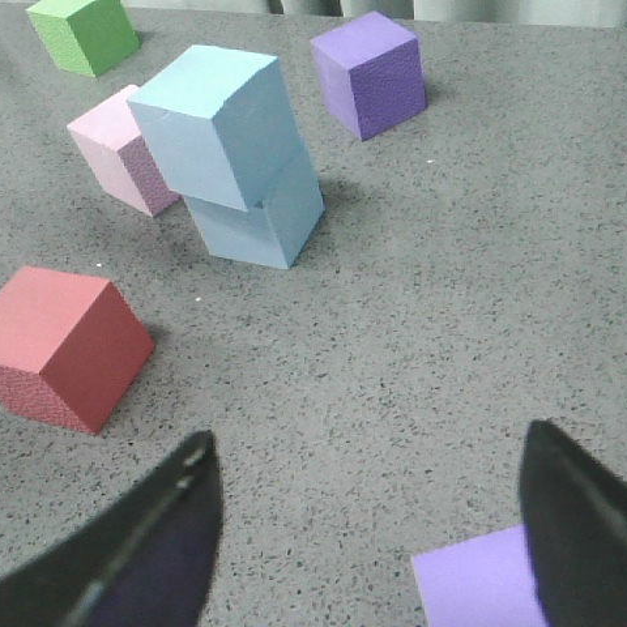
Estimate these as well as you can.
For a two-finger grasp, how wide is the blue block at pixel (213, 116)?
83 mm.
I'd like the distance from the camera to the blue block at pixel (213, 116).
315 mm.
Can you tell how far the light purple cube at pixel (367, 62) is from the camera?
451 mm.
